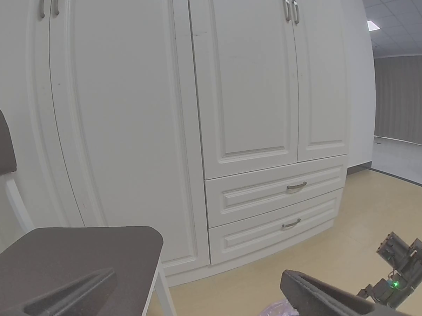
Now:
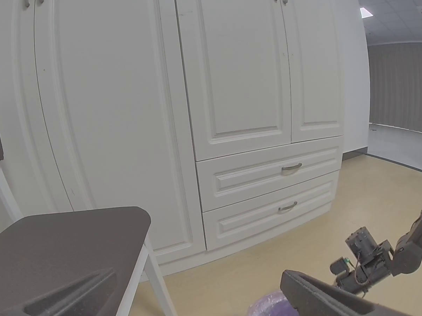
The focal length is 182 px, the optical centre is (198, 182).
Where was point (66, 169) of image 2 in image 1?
[78, 183]
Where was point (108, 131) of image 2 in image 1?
[121, 148]
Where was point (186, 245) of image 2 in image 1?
[191, 259]
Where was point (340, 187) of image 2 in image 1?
[343, 203]
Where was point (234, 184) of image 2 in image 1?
[240, 201]
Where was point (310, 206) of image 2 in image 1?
[313, 222]
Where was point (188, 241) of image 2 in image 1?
[193, 255]
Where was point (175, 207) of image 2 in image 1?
[182, 223]
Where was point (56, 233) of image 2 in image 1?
[72, 250]
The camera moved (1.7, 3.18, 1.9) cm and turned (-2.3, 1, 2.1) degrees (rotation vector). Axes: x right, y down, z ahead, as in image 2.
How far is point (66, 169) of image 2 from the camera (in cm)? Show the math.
In image 1: (78, 183)
Lens distortion: too large to triangulate
Depth by eye ~ 43.9 cm
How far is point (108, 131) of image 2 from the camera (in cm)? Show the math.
In image 1: (121, 148)
Lens distortion: too large to triangulate
Depth by eye ~ 44.8 cm
